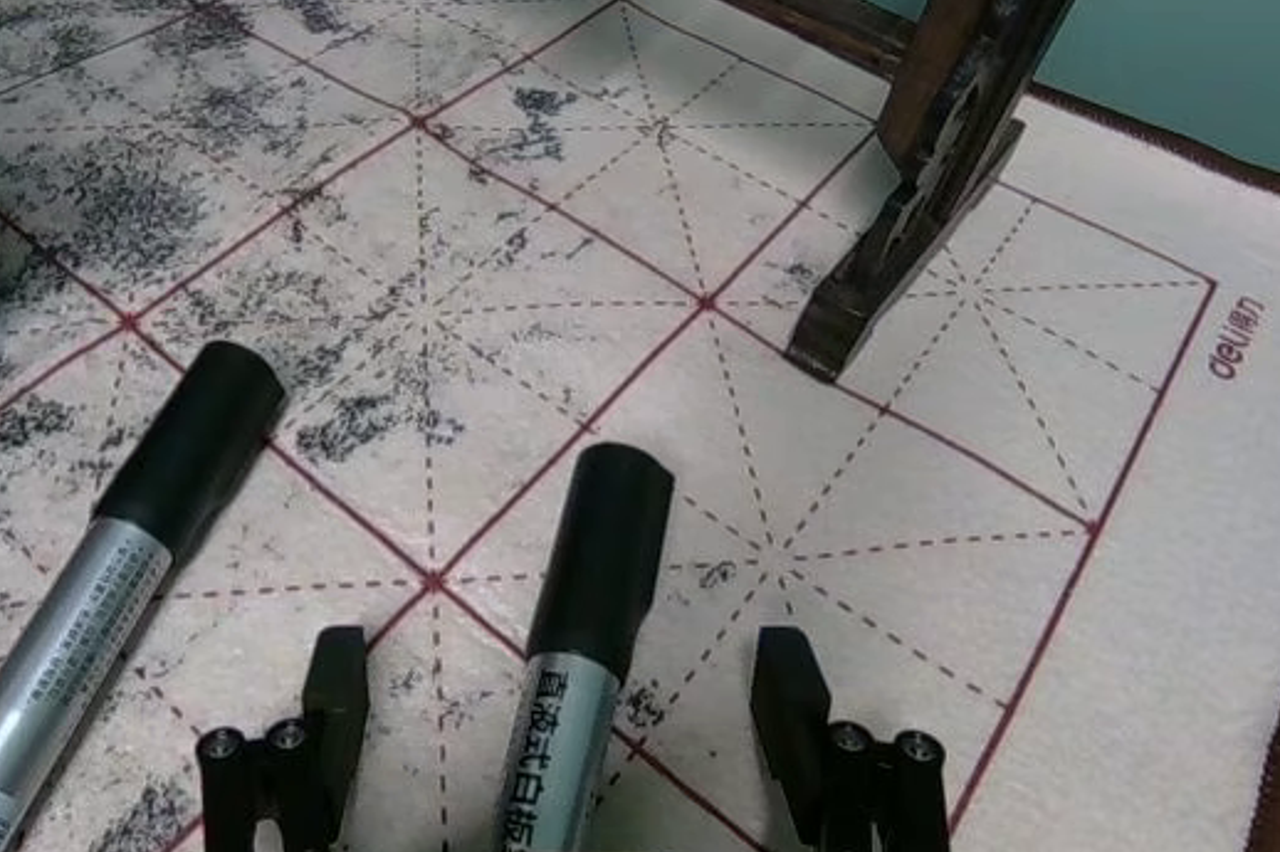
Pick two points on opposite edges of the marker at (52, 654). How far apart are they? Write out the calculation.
Actual size ≈ 1.6 cm
Endpoints: (20, 634), (99, 684)
Size in the image = √((99 - 20)² + (684 - 634)²) = 93 px
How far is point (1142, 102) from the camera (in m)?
0.30
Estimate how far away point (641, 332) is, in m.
0.23
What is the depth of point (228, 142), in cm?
27.1
